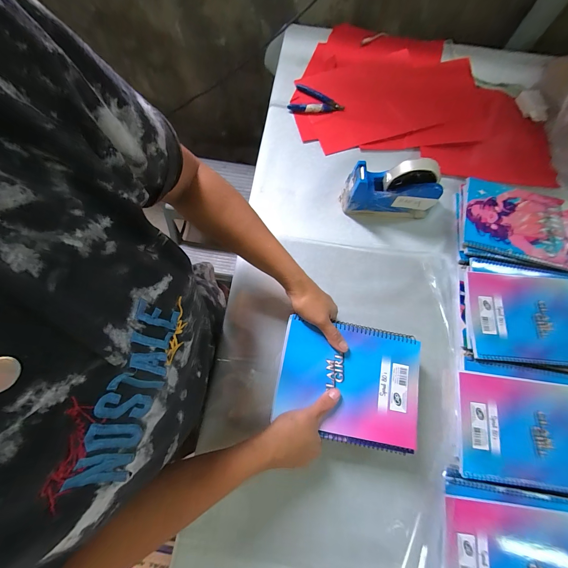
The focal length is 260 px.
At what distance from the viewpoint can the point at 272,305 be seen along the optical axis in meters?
0.46

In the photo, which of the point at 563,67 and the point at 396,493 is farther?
the point at 563,67

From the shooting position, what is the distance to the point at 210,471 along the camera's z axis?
28.6 centimetres

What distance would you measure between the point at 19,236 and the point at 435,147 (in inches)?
26.33

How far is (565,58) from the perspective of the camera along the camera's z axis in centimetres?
54.7

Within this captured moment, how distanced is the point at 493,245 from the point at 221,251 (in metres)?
0.95

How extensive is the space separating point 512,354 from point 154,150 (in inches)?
22.61

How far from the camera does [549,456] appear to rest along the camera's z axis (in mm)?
389

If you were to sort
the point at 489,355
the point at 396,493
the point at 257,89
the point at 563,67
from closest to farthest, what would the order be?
the point at 396,493, the point at 489,355, the point at 563,67, the point at 257,89

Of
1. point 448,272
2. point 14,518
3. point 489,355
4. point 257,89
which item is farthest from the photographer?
point 257,89

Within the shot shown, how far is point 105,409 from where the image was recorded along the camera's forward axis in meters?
0.18

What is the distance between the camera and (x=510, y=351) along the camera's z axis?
1.409 feet

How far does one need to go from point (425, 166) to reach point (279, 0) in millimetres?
671

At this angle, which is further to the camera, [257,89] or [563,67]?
[257,89]

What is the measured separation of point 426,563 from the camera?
358mm

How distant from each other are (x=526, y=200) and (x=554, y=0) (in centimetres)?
51.4

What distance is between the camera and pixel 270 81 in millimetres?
877

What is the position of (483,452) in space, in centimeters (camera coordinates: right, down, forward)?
(29.5, 24.9, 39.1)

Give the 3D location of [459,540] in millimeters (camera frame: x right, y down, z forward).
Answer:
(239, 350, 359)

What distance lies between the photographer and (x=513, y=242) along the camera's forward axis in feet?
1.57

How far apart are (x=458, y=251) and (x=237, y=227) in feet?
1.34

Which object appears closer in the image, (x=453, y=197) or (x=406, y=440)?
(x=406, y=440)

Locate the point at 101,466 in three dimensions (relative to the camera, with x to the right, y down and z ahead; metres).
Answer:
(-0.126, 0.127, 0.183)
